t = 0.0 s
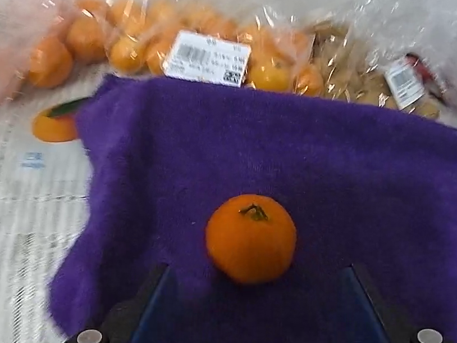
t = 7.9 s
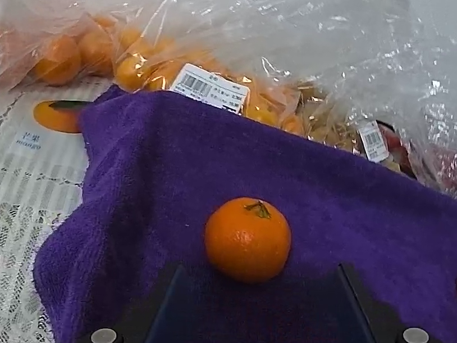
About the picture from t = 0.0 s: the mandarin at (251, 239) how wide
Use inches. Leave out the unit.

1.7

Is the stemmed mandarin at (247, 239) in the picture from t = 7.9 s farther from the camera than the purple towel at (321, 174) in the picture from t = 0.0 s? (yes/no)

No

